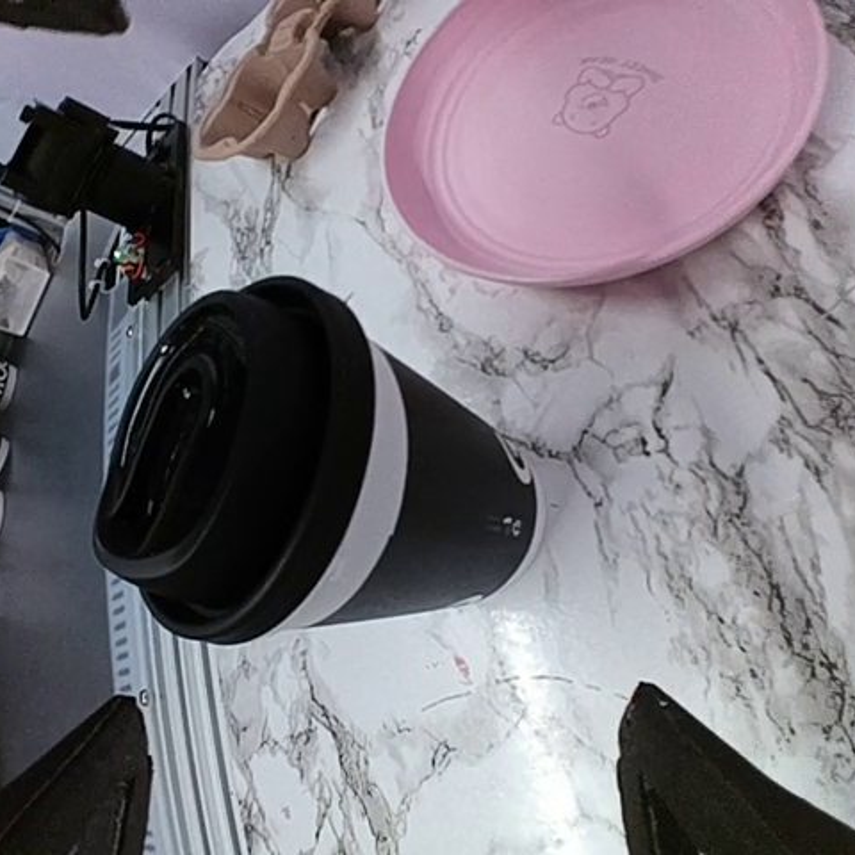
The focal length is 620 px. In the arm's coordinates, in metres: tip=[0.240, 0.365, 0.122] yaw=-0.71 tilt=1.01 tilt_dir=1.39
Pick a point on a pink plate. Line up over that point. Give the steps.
Pink plate: pixel (578, 141)
Spot straight below the gripper: (605, 682)
Gap right in the image ≈ 0.025 m (as if seen from straight overhead; perspective puts the point's pixel left of the landing spot)
Gap up in the image ≈ 0.204 m
Image right, in the arm's axes = (cos(yaw), sin(yaw)) = (cos(-0.71), sin(-0.71)) = (0.758, -0.652)
Image up, in the arm's axes = (-sin(yaw), cos(yaw)) = (0.652, 0.758)
Move = gap right × image right + gap up × image up = 0.025 × (0.758, -0.652) + 0.204 × (0.652, 0.758) = (0.152, 0.138) m
New position = tip + move = (0.240, 0.365) + (0.152, 0.138) = (0.392, 0.503) m
Distance to move = √(0.152² + 0.138²) = 0.205 m
Lined up before moving (within 0.02 m)? 0.205 ≥ 0.02, so no
